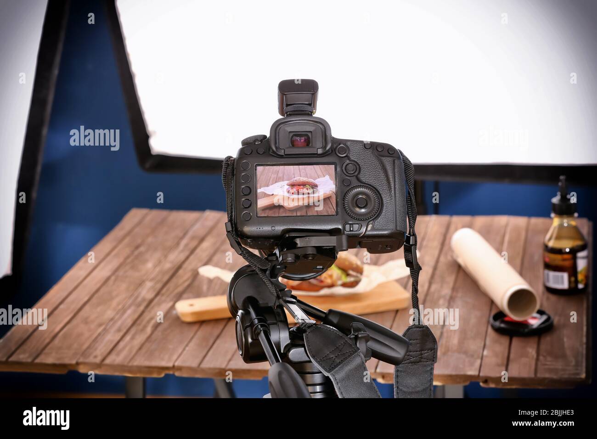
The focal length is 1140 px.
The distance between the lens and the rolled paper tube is 1.67 m.
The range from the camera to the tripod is 1.04 m.
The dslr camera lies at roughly 1.07 m from the camera.
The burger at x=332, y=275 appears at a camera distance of 1.68 m.
